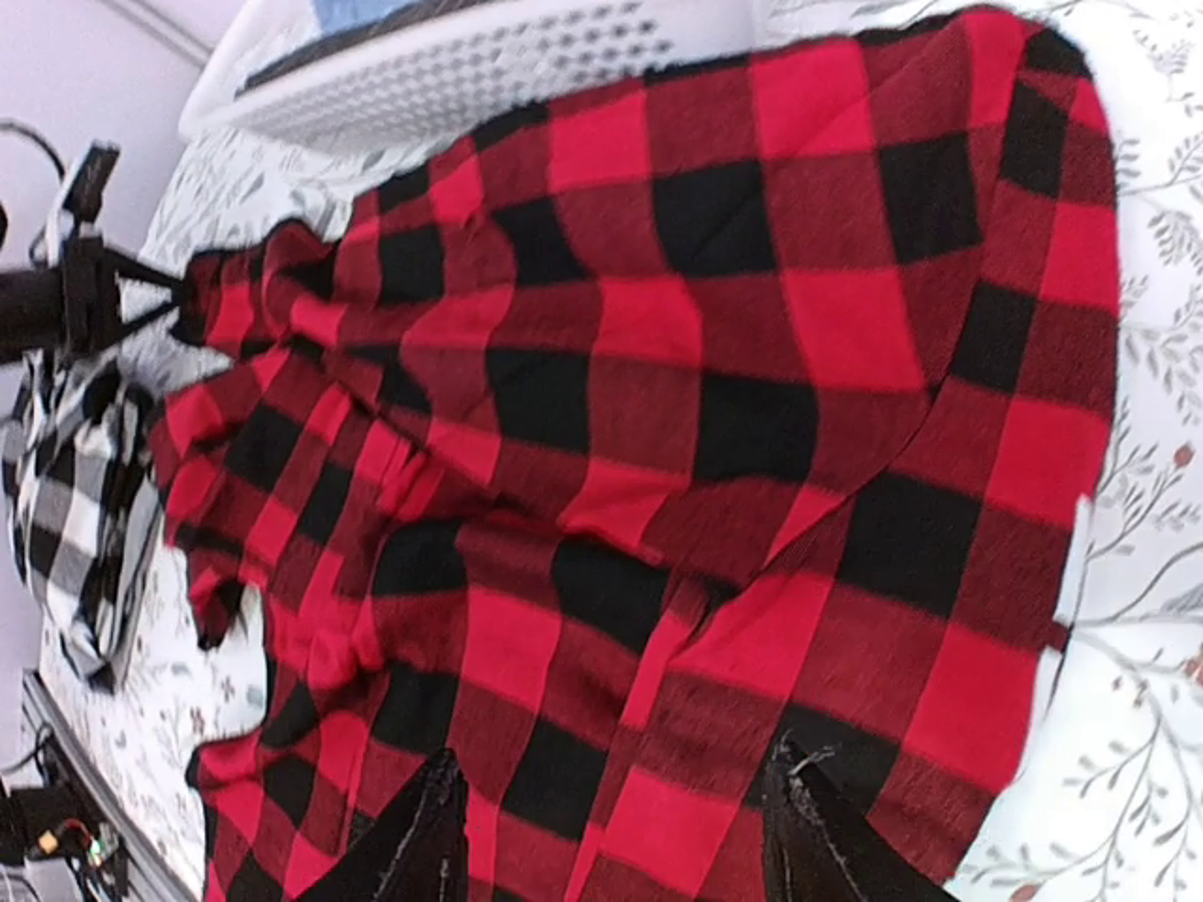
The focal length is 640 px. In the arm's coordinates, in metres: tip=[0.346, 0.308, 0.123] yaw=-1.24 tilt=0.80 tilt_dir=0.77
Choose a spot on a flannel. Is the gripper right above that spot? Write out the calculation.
Flannel: pixel (666, 440)
Spot straight below the gripper: (742, 699)
Error right in the image ≈ -0.023 m
Error up in the image ≈ 0.083 m
Image right, in the arm's axes = (cos(yaw), sin(yaw)) = (cos(-1.24), sin(-1.24)) = (0.325, -0.946)
Image up, in the arm's axes = (-sin(yaw), cos(yaw)) = (0.946, 0.325)
Move = error right · image right + error up · image up = -0.023 · (0.325, -0.946) + 0.083 · (0.946, 0.325) = (0.071, 0.049) m
Goal = tip + move = (0.346, 0.308) + (0.071, 0.049) = (0.417, 0.357) m
Distance to move = √(0.071² + 0.049²) = 0.086 m
Lined up (within 0.02 m)? 0.086 ≥ 0.02, so no
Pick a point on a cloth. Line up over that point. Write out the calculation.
Cloth: pixel (78, 455)
Spot straight below the gripper: (742, 699)
Error right in the image ≈ -0.429 m
Error up in the image ≈ 0.120 m
Image right, in the arm's axes = (cos(yaw), sin(yaw)) = (cos(-1.24), sin(-1.24)) = (0.325, -0.946)
Image up, in the arm's axes = (-sin(yaw), cos(yaw)) = (0.946, 0.325)
Move = error right · image right + error up · image up = -0.429 · (0.325, -0.946) + 0.120 · (0.946, 0.325) = (-0.026, 0.445) m
Goal = tip + move = (0.346, 0.308) + (-0.026, 0.445) = (0.320, 0.753) m
Distance to move = √((-0.026)² + 0.445²) = 0.446 m
Lined up already (within 0.02 m)? 0.446 ≥ 0.02, so no
